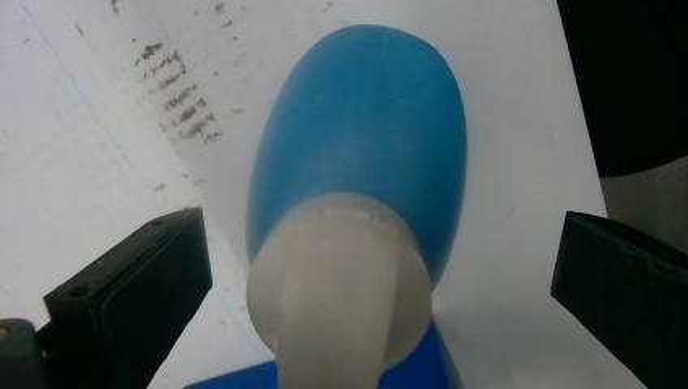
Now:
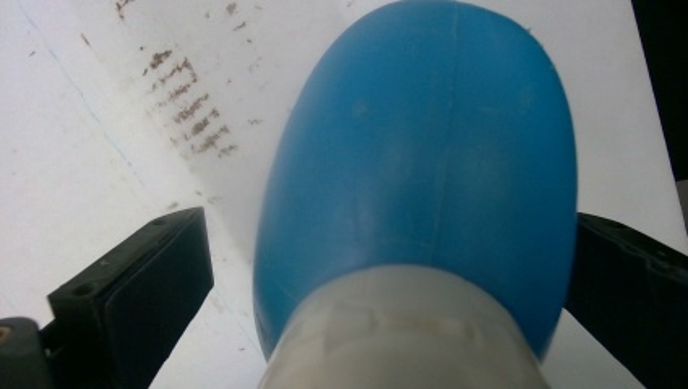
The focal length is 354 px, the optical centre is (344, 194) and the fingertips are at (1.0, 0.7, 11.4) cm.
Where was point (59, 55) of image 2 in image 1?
[53, 43]
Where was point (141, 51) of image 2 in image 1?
[134, 42]
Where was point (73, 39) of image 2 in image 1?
[68, 29]
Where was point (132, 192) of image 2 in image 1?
[121, 174]
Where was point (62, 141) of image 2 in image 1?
[54, 125]
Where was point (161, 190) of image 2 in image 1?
[149, 172]
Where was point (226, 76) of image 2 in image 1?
[213, 69]
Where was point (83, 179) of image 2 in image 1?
[73, 160]
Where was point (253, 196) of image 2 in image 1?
[236, 179]
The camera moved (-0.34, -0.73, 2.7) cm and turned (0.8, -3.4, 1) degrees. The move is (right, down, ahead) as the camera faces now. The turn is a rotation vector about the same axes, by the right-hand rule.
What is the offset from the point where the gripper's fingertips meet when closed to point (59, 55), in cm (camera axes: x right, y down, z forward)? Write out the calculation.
Match in image 1: (53, 43)
Lens distortion: small
Without the rotation = (53, 43) rotated by (-0.8, 3.4, -1) degrees = (86, 60)
Shift in x = 86 − 59 = 27 px
Pixels from centre = 86 − 344 = -258 px
Depth = (focal length × move right − pixels from centre × move ahead) ÷ shift = (354 × (-0.34) − (-258) × 2.7) ÷ 27 = (-120.36 − (-696.6)) ÷ 27 = 576.24 ÷ 27 = 21.3 cm
Right of the camera ≈ -17.4 cm
Down from the camera ≈ -8.5 cm
Offset = (right, down, depth) − fingertips = (-17.4, -8.5, 21.3) − (1.0, 0.7, 11.4) = (-18.4, -9.2, 9.9) cm
Between the fingers? no
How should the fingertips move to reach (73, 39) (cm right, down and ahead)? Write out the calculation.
Match in image 1: (68, 29)
Lens distortion: small
Without the rotation = (68, 29) rotated by (-0.8, 3.4, -1) degrees = (99, 46)
Shift in x = 99 − 73 = 26 px
Pixels from centre = 99 − 344 = -245 px
Depth = (focal length × move right − pixels from centre × move ahead) ÷ shift = (354 × (-0.34) − (-245) × 2.7) ÷ 26 = (-120.36 − (-661.5)) ÷ 26 = 541.14 ÷ 26 = 20.8 cm
Right of the camera ≈ -16.1 cm
Down from the camera ≈ -9.3 cm
Offset = (right, down, depth) − fingertips = (-16.1, -9.3, 20.8) − (1.0, 0.7, 11.4) = (-17.1, -10.0, 9.4) cm
Between the fingers? no
